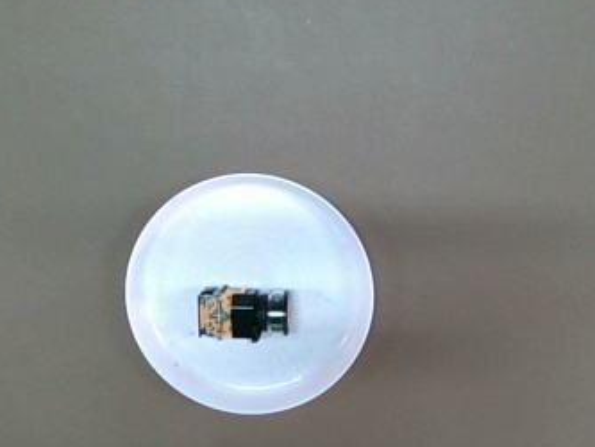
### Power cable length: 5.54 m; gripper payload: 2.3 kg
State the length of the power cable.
The power cable is 5.54 m long.

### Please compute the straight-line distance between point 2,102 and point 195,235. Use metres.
The distance is about 0.168 metres.

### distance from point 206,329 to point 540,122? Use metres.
I'd say 0.290 metres.

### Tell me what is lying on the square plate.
The plate is actually round, and a small black, orange and silver object is lying on it.

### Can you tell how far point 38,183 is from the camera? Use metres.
About 0.526 metres.

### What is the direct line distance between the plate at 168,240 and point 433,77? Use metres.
Roughly 0.229 metres in a straight line.

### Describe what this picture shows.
A small object with orange, black and silver parts lies on a round white plate against a plain grey-brown background.

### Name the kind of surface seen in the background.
A plain grey-brown surface

